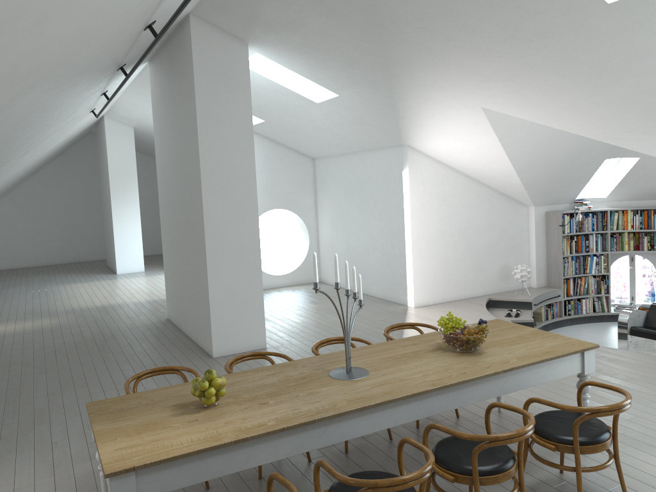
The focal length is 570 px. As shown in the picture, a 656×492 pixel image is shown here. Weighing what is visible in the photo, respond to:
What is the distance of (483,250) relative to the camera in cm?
981

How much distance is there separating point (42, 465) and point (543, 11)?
5.28 m

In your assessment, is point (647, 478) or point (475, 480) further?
point (647, 478)

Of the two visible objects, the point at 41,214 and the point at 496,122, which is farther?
the point at 41,214

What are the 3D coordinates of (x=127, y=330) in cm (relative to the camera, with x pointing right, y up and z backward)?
(-306, -155, -867)

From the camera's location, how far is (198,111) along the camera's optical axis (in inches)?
267

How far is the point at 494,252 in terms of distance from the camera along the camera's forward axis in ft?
32.6

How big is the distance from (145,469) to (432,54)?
4.67 m

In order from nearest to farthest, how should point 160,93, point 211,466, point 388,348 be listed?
point 211,466, point 388,348, point 160,93

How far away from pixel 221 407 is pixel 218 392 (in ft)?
0.28

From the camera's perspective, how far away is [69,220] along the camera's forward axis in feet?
59.2

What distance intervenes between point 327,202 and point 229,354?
511cm

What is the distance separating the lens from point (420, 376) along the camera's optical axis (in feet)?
11.9

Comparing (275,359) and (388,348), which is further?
(275,359)

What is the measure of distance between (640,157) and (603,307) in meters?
2.79

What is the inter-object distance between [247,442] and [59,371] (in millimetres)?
4780

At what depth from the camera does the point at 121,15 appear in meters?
3.94

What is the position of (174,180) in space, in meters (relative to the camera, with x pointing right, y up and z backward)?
(-2.18, 0.68, -8.08)

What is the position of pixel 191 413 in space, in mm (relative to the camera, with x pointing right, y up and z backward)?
(-773, -1043, -3208)

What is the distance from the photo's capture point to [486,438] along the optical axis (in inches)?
114

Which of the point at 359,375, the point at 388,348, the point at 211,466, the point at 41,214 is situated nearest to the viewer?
the point at 211,466

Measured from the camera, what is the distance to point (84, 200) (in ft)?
59.8

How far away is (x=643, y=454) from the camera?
13.4 feet
